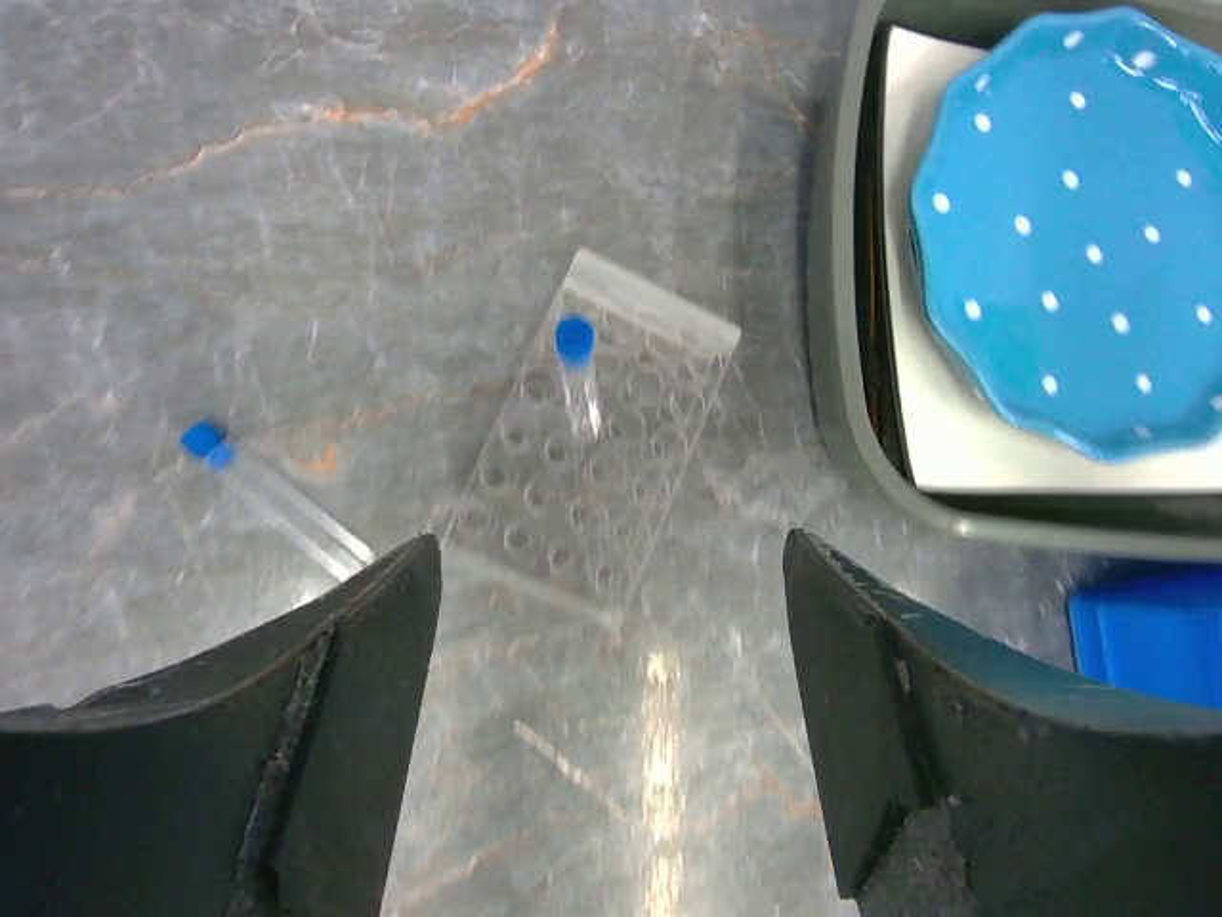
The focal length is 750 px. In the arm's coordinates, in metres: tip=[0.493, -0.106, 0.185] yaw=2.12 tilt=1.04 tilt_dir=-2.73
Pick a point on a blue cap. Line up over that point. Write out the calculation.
Blue cap: pixel (575, 333)
Spot straight below the gripper: (527, 562)
Offset right in the picture ≈ 0.006 m
Offset up in the picture ≈ 0.074 m
Picture right, in the arm's axes = (cos(yaw), sin(yaw)) = (cos(2.12), sin(2.12)) = (-0.522, 0.853)
Picture up, in the arm's axes = (-sin(yaw), cos(yaw)) = (-0.853, -0.522)
Move = offset right * picture right + offset up * picture up = 0.006 * (-0.522, 0.853) + 0.074 * (-0.853, -0.522) = (-0.066, -0.034) m
Target = tip + move = (0.493, -0.106) + (-0.066, -0.034) = (0.427, -0.140) m
Length of the move = sqrt((-0.066)^2 + (-0.034)^2) = 0.074 m
Already lined up (within 0.02 m)? 0.074 >= 0.02, so no
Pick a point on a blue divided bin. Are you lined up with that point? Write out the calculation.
Blue divided bin: pixel (1148, 635)
Spot straight below the gripper: (527, 562)
Offset right in the picture ≈ 0.271 m
Offset up in the picture ≈ -0.034 m
Picture right, in the arm's axes = (cos(yaw), sin(yaw)) = (cos(2.12), sin(2.12)) = (-0.522, 0.853)
Picture up, in the arm's axes = (-sin(yaw), cos(yaw)) = (-0.853, -0.522)
Move = offset right * picture right + offset up * picture up = 0.271 * (-0.522, 0.853) + (-0.034) * (-0.853, -0.522) = (-0.112, 0.249) m
Target = tip + move = (0.493, -0.106) + (-0.112, 0.249) = (0.381, 0.143) m
Length of the move = sqrt((-0.112)^2 + 0.249^2) = 0.273 m
Lined up (within 0.02 m)? 0.273 >= 0.02, so no
